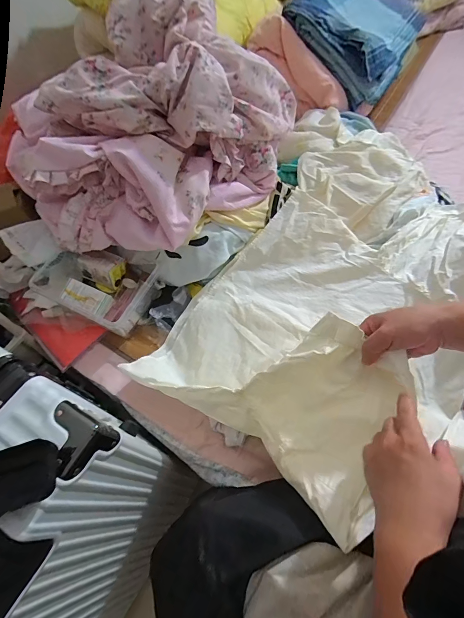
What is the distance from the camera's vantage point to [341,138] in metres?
0.701

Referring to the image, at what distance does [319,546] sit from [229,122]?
0.608 m

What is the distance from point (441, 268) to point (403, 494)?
0.389 m

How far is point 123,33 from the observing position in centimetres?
50.5

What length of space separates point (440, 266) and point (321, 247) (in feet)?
0.657

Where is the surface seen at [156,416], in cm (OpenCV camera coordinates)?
(-13.7, 19.7, 55.9)

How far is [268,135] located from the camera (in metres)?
0.555

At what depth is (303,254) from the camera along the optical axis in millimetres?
615

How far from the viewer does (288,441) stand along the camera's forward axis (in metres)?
0.427

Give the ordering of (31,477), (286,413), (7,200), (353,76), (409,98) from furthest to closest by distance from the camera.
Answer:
(409,98)
(353,76)
(7,200)
(286,413)
(31,477)

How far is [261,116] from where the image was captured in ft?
1.752

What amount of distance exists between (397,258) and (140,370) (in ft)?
1.600

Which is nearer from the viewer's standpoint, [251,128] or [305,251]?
[251,128]

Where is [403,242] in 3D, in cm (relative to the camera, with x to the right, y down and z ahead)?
(31.1, -11.8, 56.3)

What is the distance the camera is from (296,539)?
14.11 inches

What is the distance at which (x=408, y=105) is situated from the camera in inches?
36.87

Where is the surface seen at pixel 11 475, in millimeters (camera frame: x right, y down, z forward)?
(-198, 151, 277)

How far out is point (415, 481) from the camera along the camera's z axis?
26.8 cm

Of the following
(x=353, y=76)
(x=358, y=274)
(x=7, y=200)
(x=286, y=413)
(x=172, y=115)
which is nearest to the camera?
(x=286, y=413)

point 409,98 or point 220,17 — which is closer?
point 220,17

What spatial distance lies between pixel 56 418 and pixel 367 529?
13.74 inches

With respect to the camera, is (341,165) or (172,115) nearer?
(172,115)

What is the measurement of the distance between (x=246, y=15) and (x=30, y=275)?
775 mm
